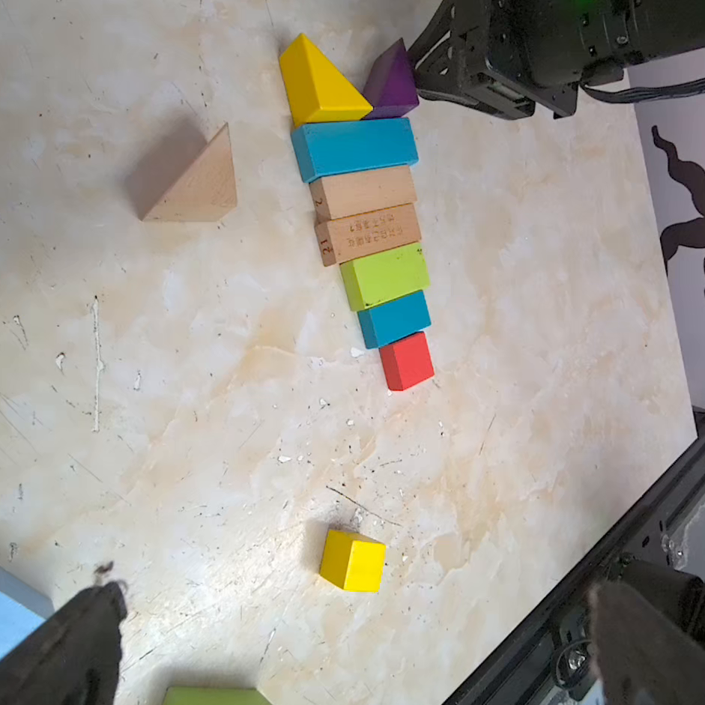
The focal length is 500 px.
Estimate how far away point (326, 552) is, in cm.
29.5
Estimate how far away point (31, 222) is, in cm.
22.3
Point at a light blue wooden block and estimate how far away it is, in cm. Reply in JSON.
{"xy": [359, 146], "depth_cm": 31.7}
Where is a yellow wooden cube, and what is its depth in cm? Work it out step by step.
Position in the image: (350, 551)
Endpoints: (323, 556), (382, 567)
Apparent size = √((382 - 323)² + (567 - 556)²) = 60 px
Real size ≈ 3.4 cm
Distance from the camera = focal length · real size / apparent size = 500 · 3.4 / 60 = 28.3 cm
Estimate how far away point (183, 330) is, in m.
0.259
